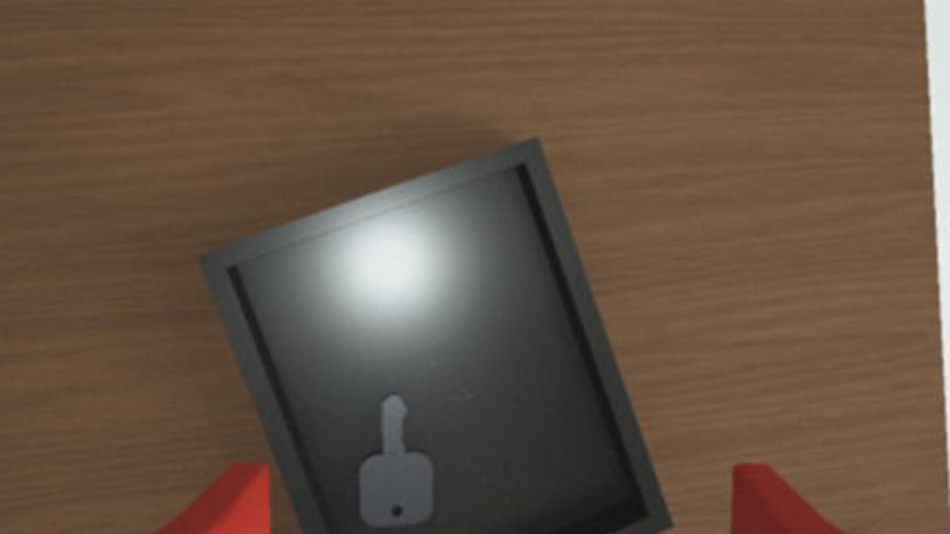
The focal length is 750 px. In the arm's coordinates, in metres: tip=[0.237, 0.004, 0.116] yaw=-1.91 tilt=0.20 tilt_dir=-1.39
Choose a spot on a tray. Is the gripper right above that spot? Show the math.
Tray: at (469, 384)
Spot straight below the gripper: (441, 385)
Gap right in the picture ≈ 0.010 m
Gap up in the picture ≈ 0.000 m
Picture right, in the arm's axes = (cos(yaw), sin(yaw)) = (cos(-1.91), sin(-1.91)) = (-0.333, -0.943)
Picture up, in the arm's axes = (-sin(yaw), cos(yaw)) = (0.943, -0.333)
Move = gap right × picture right + gap up × picture up = 0.010 × (-0.333, -0.943) + 0.000 × (0.943, -0.333) = (-0.003, -0.009) m
Goal = tip + move = (0.237, 0.004) + (-0.003, -0.009) = (0.234, -0.005) m
Length of the move = √((-0.003)² + (-0.009)²) = 0.009 m
Lined up (within 0.02 m)? 0.009 < 0.02, so yes
